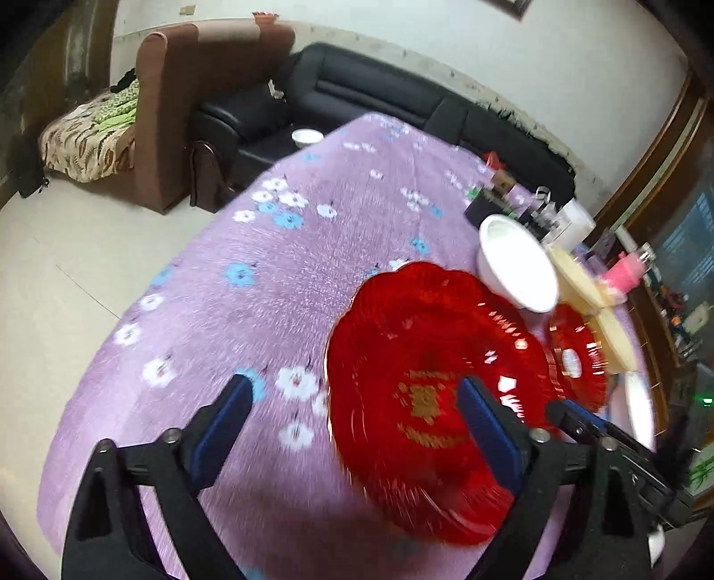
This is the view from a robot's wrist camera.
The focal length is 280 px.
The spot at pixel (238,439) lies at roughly 13.2 centimetres from the camera.
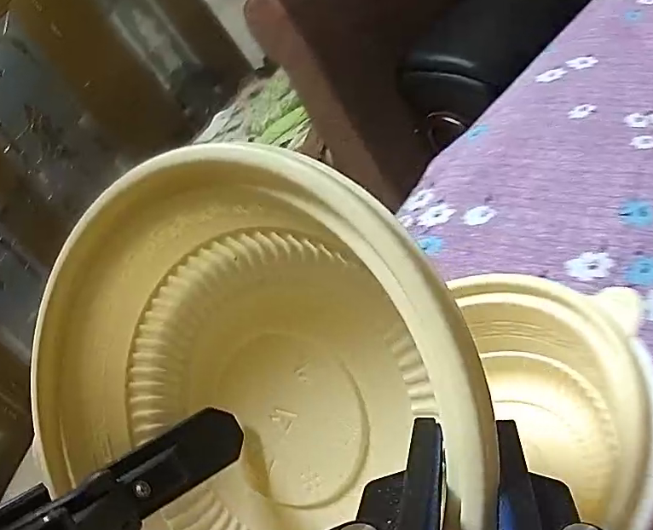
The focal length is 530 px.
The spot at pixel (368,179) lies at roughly 150.2 centimetres from the camera.
